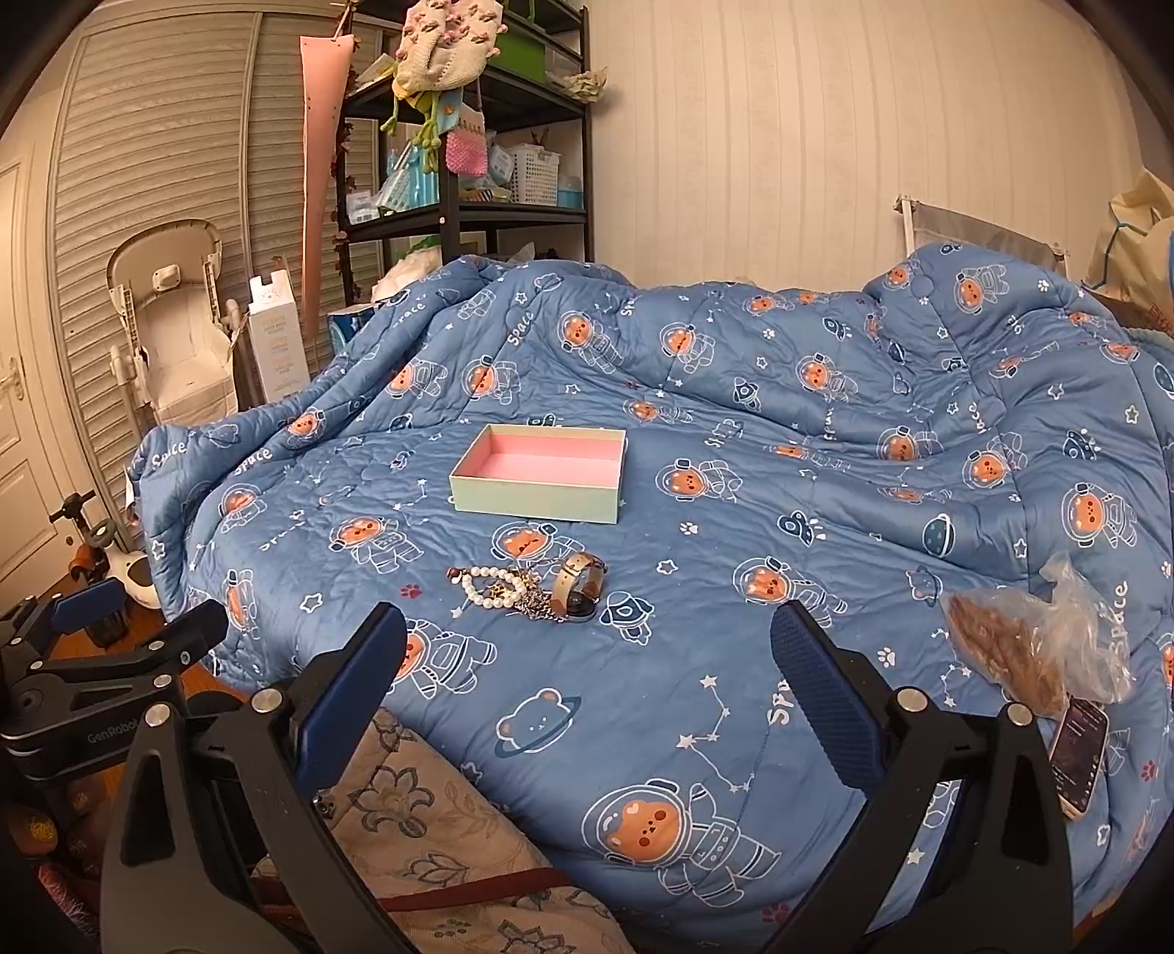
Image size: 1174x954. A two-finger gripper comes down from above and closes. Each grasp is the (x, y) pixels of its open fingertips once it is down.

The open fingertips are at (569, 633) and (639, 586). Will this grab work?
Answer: No

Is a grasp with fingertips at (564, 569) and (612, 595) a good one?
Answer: Yes

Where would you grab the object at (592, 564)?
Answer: [[554, 570], [610, 608]]

